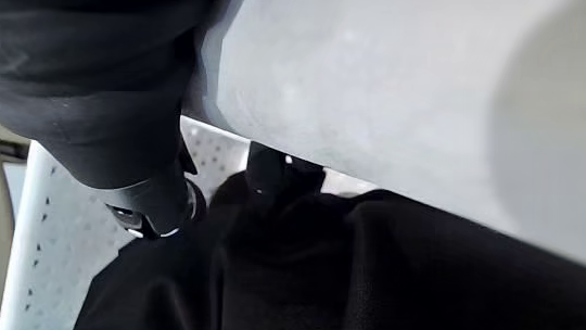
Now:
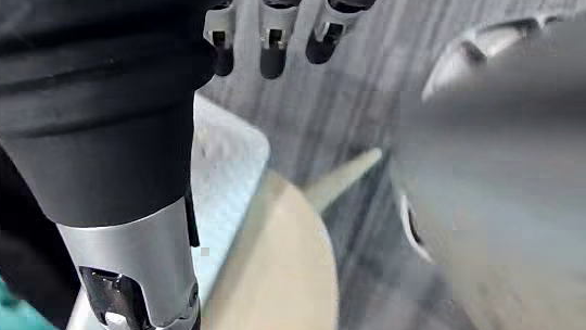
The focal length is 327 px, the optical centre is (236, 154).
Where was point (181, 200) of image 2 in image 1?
on the gripper
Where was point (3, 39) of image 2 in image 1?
on the gripper
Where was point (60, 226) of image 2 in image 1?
on the gripper
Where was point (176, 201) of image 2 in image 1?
on the gripper
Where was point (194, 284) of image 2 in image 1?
on the gripper
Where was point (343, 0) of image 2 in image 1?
on the gripper
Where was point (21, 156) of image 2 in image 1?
on the gripper
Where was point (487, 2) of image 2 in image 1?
out of view
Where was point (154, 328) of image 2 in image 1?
on the gripper
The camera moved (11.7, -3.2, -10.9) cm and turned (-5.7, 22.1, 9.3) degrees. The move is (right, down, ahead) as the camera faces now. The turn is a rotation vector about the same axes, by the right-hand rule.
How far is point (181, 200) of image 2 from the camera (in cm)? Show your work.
Match in image 1: it moves with the camera, so can't triangulate
Depth by eye ≈ 6.6 cm
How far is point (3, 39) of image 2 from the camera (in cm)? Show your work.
Match in image 1: it moves with the camera, so can't triangulate
Depth by eye ≈ 4.3 cm
